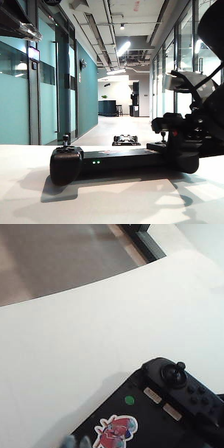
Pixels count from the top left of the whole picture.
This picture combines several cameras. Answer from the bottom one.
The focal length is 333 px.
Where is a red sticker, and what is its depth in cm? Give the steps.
Pixel: (116, 430)
Opposite edges: (97, 433), (133, 436)
Size in pixels = √((133 - 97)² + (436 - 433)²) = 36 px
Actual size ≈ 3.5 cm
Distance = focal length · actual size / size in pixels = 333 · 3.5 / 36 = 32.4 cm
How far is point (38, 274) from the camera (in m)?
1.39
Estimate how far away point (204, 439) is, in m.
0.35
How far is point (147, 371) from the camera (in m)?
0.37
